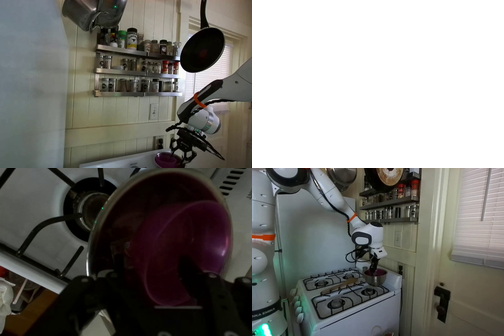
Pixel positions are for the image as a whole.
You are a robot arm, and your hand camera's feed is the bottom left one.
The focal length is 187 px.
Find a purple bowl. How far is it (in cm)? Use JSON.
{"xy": [176, 239], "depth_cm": 22.3}
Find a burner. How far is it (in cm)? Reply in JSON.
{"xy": [92, 209], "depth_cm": 27.6}
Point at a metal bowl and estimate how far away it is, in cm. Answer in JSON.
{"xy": [174, 168], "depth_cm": 17.0}
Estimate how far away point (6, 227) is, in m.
0.247
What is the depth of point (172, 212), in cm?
16.2
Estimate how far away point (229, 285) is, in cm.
12.2
